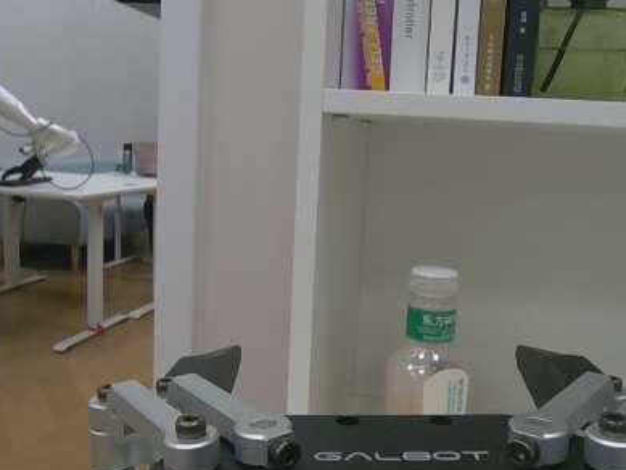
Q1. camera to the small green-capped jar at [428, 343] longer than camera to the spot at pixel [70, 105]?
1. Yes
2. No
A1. 2.

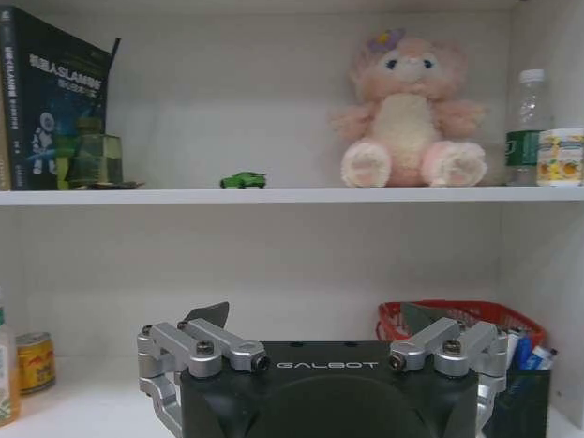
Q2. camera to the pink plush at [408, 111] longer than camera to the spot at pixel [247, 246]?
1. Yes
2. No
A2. 2.

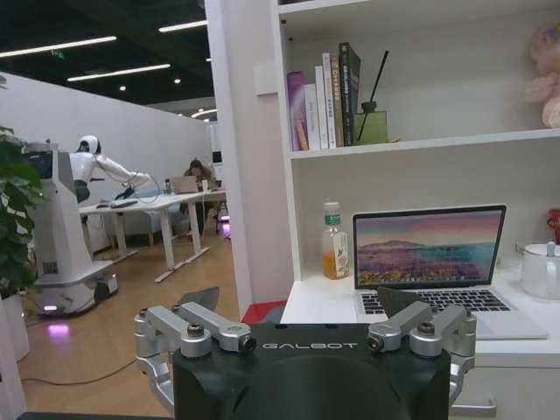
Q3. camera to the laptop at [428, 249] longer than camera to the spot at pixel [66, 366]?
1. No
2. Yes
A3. 1.

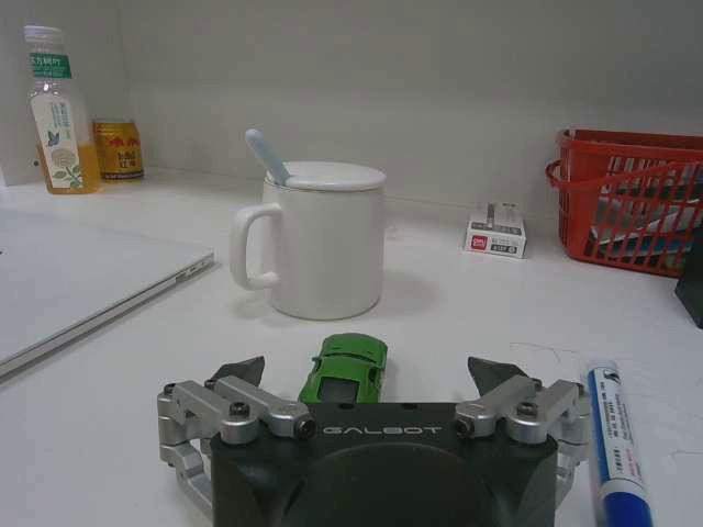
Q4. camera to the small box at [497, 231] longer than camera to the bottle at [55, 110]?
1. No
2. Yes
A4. 1.

